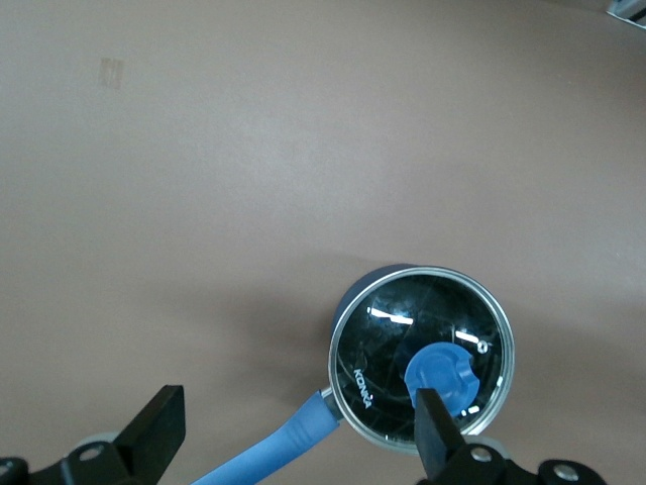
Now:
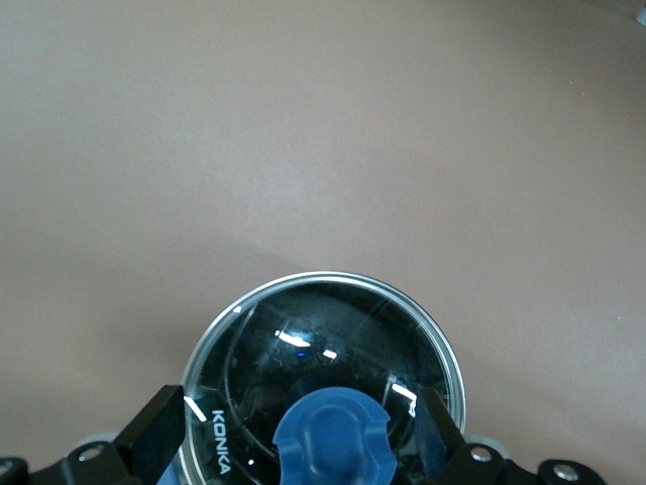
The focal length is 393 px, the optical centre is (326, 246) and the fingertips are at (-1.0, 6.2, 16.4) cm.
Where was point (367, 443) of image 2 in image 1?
[459, 372]
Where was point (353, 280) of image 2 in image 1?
[428, 271]
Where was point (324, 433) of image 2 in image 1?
[432, 371]
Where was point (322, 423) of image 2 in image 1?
[429, 365]
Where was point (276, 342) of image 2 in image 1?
[385, 321]
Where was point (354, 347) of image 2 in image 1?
[437, 315]
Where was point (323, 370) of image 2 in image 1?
[419, 333]
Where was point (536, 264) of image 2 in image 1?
[549, 226]
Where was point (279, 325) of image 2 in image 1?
[385, 310]
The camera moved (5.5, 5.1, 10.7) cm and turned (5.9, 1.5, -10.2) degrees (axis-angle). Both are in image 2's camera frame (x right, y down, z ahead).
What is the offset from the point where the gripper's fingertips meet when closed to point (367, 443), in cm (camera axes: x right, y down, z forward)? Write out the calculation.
Match in image 1: (459, 372)
Lens distortion: small
Corrected for the turn = (459, 372) rotated by (-5.9, -1.5, 10.2) degrees = (424, 439)
Disparity in x = 424 − 367 = 57 px
Pixels from centre = 424 − 326 = 98 px
Depth = (focal length × move right − pixels from centre × move ahead) ÷ disparity = (393 × 5.5 − 98 × 10.7) ÷ 57 = (2161.5 − 1048.6) ÷ 57 = 1112.9 ÷ 57 = 19.5 cm
Right of the camera = (x − centre x) × depth ÷ focal length = (367 − 326) × 19.5 ÷ 393 = 2.0 cm
Down from the camera = (y − centre y) × depth ÷ focal length = (443 − 246) × 19.5 ÷ 393 = 9.8 cm
Offset = (right, down, depth) − fingertips = (2.0, 9.8, 19.5) − (-1.0, 6.2, 16.4) = (3.0, 3.6, 3.1) cm
Would closing now pinch that exact spot? no
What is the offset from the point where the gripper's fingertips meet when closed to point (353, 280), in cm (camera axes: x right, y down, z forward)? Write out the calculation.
Match in image 1: (428, 271)
Lens distortion: small
Corrected for the turn = (428, 271) rotated by (-5.9, -1.5, 10.2) degrees = (409, 329)
Disparity in x = 409 − 353 = 56 px
Pixels from centre = 409 − 326 = 83 px
Depth = (focal length × move right − pixels from centre × move ahead) ÷ disparity = (393 × 5.5 − 83 × 10.7) ÷ 56 = (2161.5 − 888.1) ÷ 56 = 1273.4 ÷ 56 = 22.7 cm
Right of the camera = (x − centre x) × depth ÷ focal length = (353 − 326) × 22.7 ÷ 393 = 1.6 cm
Down from the camera = (y − centre y) × depth ÷ focal length = (280 − 246) × 22.7 ÷ 393 = 2.0 cm
Offset = (right, down, depth) − fingertips = (1.6, 2.0, 22.7) − (-1.0, 6.2, 16.4) = (2.6, -4.2, 6.3) cm
Would closing now pinch that exact spot? no
